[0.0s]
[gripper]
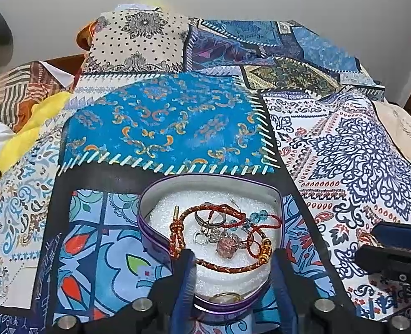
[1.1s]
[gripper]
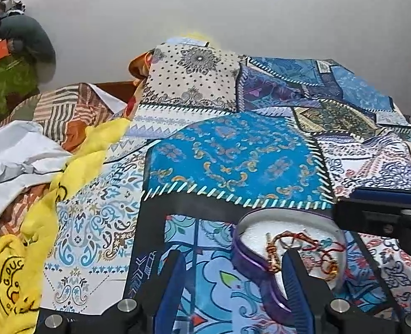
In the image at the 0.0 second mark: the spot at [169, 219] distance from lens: 6.7 inches.
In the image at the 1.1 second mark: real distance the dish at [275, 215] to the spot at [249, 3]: 54.3 inches.
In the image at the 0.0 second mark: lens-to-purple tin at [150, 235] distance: 5.9 inches.
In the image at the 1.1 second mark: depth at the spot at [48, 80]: 55.5 inches.
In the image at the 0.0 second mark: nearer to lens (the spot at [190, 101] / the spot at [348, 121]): The spot at [348, 121].
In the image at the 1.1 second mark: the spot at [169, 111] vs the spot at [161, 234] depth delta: 13.0 inches.
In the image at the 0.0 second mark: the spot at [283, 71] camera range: 17.7 inches.
